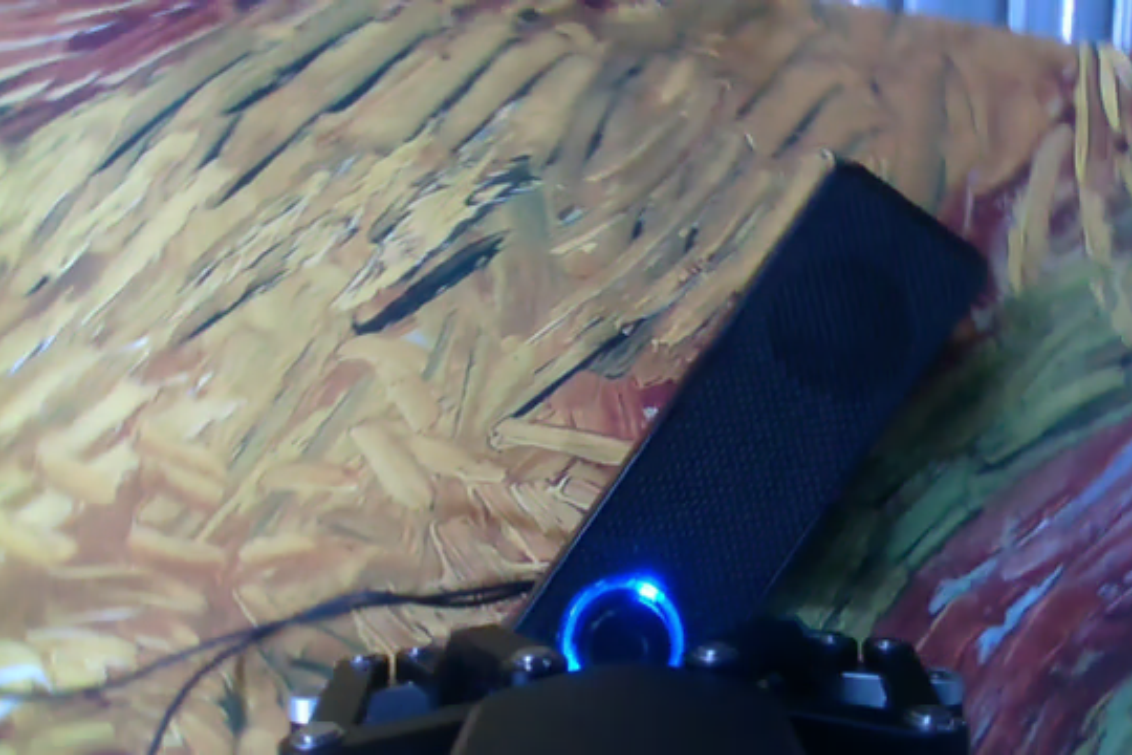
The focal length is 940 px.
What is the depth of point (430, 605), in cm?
33.4
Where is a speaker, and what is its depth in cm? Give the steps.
Location: (860, 294)
Edge pixels: (679, 391), (835, 501)
Span in pixels = √((835 − 679)² + (501 − 391)²) = 191 px
True span ≈ 5.7 cm
Depth = focal length × true span / span in pixels = 940 × 5.7 / 191 = 28.1 cm
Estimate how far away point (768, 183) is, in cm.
34.6
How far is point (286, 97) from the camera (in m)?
0.348
